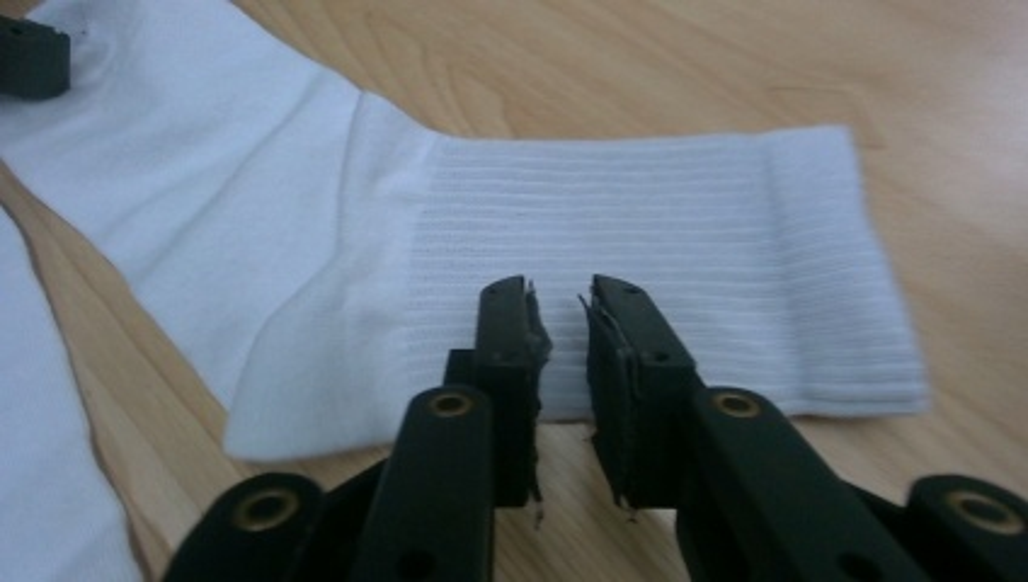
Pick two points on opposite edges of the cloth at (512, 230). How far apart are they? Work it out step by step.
Actual size ≈ 20.9 cm
Opposite edges: (78, 230), (871, 230)
Size in pixels = 871 - 78 = 793 px
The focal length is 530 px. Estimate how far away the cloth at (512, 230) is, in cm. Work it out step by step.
Depth = focal length * actual size / size in pixels = 530 * 20.9 / 793 = 14.0 cm
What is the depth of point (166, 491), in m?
0.12
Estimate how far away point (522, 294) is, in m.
0.09
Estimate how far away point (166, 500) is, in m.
0.11
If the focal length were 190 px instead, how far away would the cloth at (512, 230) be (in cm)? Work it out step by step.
Depth = focal length * actual size / size in pixels = 190 * 20.9 / 793 = 5.0 cm
